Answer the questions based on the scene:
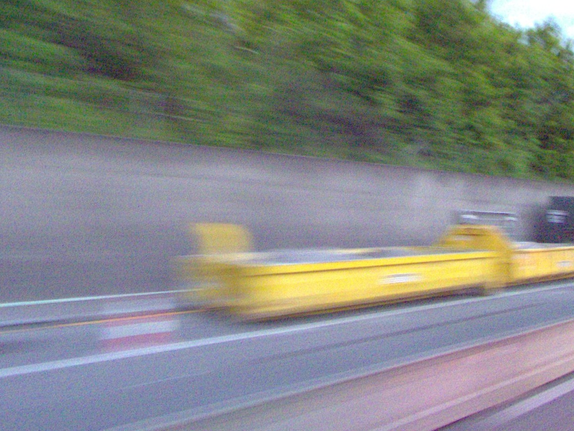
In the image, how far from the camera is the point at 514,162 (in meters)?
20.0

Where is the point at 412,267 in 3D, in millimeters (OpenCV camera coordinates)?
(2282, 910, 8741)

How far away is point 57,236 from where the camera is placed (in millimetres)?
9037

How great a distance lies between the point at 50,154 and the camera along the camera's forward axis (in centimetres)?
899

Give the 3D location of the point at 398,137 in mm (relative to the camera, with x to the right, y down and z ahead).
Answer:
(3971, -2652, 17246)

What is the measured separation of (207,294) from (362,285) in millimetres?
2605

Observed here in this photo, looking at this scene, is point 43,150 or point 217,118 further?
point 217,118

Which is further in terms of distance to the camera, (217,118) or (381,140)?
(381,140)

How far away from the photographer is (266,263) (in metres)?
6.96

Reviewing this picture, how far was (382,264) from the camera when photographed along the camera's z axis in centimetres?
829

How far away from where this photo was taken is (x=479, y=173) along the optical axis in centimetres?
1656

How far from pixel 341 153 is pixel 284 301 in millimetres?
7552

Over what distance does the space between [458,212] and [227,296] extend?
1083cm

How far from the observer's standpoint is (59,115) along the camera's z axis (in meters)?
11.0

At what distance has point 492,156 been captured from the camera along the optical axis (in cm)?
1935

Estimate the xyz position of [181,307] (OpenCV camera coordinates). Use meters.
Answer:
(-1.82, 1.55, 8.73)

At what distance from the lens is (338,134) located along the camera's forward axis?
14474 millimetres

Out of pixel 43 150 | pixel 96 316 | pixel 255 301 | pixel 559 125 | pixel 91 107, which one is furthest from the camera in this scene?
pixel 559 125

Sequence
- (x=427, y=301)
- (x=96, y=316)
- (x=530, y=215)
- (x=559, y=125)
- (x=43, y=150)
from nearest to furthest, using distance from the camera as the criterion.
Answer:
1. (x=96, y=316)
2. (x=43, y=150)
3. (x=427, y=301)
4. (x=530, y=215)
5. (x=559, y=125)

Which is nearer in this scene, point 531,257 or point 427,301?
point 427,301

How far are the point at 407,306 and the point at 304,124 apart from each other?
22.9 ft

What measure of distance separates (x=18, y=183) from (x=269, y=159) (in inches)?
200

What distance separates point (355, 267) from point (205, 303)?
260cm
